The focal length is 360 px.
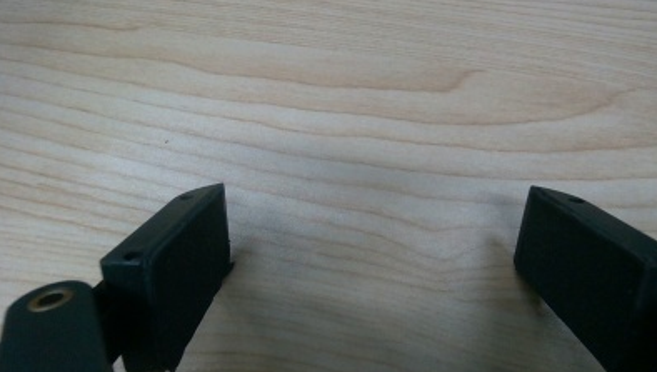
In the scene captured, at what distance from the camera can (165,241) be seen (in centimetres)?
6.5

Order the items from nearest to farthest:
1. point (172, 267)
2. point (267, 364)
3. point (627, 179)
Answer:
point (172, 267), point (267, 364), point (627, 179)

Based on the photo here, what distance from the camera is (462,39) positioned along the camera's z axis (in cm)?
14.1

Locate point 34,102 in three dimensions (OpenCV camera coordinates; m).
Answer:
(-0.105, -0.030, 0.131)

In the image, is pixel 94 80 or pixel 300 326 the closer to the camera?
pixel 300 326

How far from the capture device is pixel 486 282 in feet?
0.32

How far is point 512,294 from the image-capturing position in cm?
9.5

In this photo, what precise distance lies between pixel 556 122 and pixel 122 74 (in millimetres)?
156

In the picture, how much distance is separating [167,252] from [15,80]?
0.408 ft

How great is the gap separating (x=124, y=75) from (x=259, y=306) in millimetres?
102

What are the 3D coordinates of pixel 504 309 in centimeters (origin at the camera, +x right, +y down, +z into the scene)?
(4.6, 3.2, 9.3)

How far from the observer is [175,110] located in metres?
0.13

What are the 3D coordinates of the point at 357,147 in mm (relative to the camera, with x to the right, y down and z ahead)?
(10, -12, 118)

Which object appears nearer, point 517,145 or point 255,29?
point 517,145

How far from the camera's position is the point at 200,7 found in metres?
0.15

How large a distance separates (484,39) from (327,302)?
0.12 metres

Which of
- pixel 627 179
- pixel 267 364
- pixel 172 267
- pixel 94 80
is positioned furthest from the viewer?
pixel 94 80

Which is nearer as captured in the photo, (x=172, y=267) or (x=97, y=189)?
(x=172, y=267)

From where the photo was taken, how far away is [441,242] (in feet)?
0.34

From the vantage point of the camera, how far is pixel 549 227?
0.08 metres

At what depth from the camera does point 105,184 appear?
114 millimetres

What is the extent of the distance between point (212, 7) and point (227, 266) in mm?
114

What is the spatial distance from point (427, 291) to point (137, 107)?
0.11 meters
